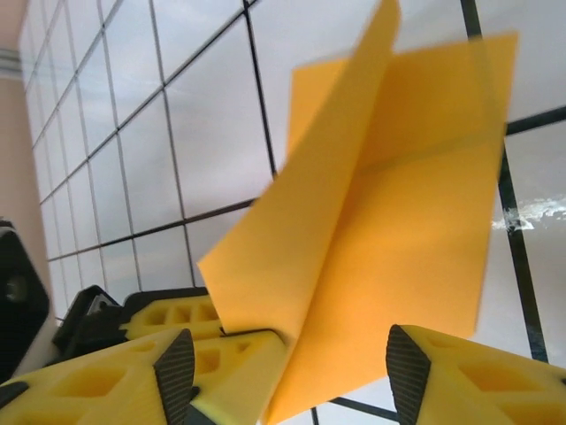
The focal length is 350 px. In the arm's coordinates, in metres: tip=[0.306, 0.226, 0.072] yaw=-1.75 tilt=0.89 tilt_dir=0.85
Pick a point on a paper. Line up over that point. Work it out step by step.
Paper: at (364, 239)
Spot straight below the gripper: (401, 298)
Offset right in the image ~ -0.016 m
Offset up in the image ~ 0.021 m
Image right, in the arm's axes = (cos(yaw), sin(yaw)) = (cos(-1.75), sin(-1.75)) = (-0.178, -0.984)
Image up, in the arm's axes = (-sin(yaw), cos(yaw)) = (0.984, -0.178)
Move = offset right * image right + offset up * image up = -0.016 * (-0.178, -0.984) + 0.021 * (0.984, -0.178) = (0.024, 0.012) m
Target = tip + move = (0.306, 0.226) + (0.024, 0.012) = (0.330, 0.238) m
Distance to move = sqrt(0.024**2 + 0.012**2) = 0.027 m
Lined up before moving (within 0.02 m)? 0.027 >= 0.02, so no
